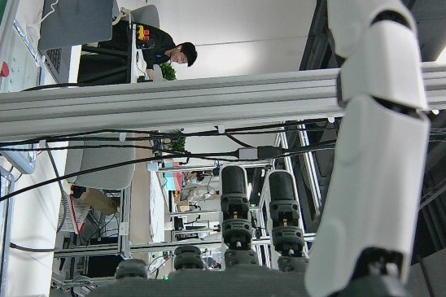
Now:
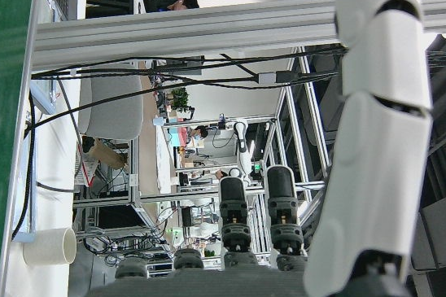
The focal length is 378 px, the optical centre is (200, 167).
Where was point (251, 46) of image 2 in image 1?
[230, 122]
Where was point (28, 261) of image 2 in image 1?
out of view
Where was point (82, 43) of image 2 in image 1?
[53, 115]
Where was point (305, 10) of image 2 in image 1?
[287, 86]
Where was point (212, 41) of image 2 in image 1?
[190, 115]
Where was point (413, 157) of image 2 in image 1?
on the gripper
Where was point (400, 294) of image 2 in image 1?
on the gripper
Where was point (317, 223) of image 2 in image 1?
on the gripper
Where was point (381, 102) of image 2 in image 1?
on the gripper
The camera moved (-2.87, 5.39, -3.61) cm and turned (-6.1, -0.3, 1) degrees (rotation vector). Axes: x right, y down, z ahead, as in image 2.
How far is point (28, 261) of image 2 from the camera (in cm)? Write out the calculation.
Same point in image 1: out of view, so can't triangulate
Depth by eye ≈ 85.5 cm
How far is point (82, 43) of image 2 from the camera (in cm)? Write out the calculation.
Same point in image 1: (53, 115)
Lens distortion: small
Corrected for the turn = (53, 115) rotated by (6.1, 0.3, -1) degrees = (51, 76)
Shift in y = 76 − 43 = 33 px
Pixels from centre = 76 − 167 = -91 px
Depth = (focal length × move down − pixels from centre × move ahead) ÷ shift = (378 × 5.39 − (-91) × (-3.61)) ÷ 33 = (2037.42 − 328.51) ÷ 33 = 1708.91 ÷ 33 = 51.8 cm
